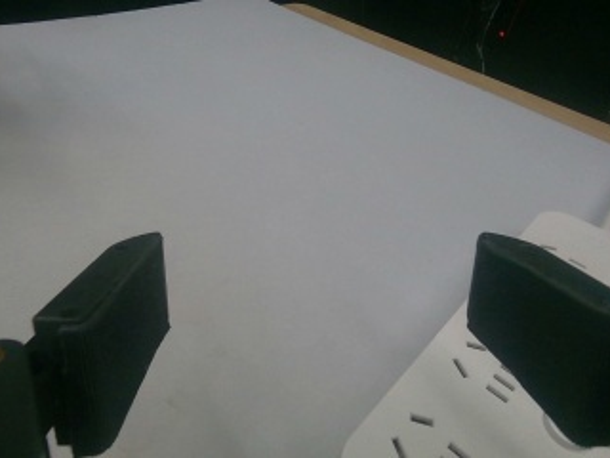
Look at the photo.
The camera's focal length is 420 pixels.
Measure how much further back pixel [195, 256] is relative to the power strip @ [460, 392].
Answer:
Roughly 0.070 m.
